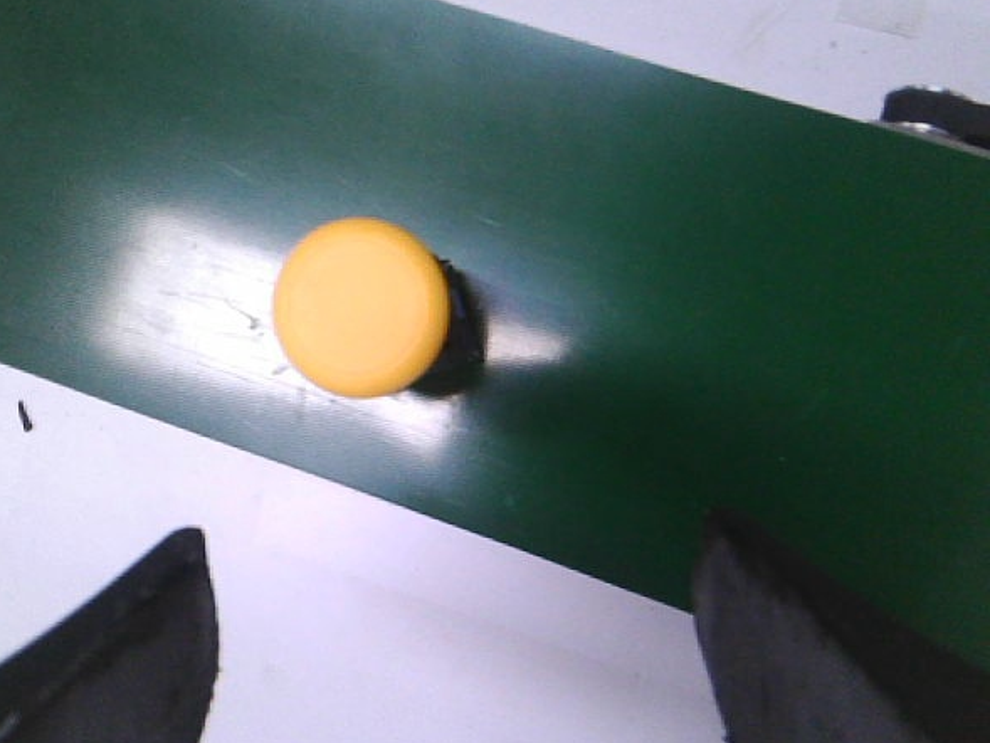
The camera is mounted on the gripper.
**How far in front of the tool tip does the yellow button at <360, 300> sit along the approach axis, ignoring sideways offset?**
2.4 centimeters.

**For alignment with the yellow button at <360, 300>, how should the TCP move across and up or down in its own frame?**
1.6 centimeters to the left, 3.5 centimeters up.

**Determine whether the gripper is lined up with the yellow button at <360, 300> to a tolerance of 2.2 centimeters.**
No.

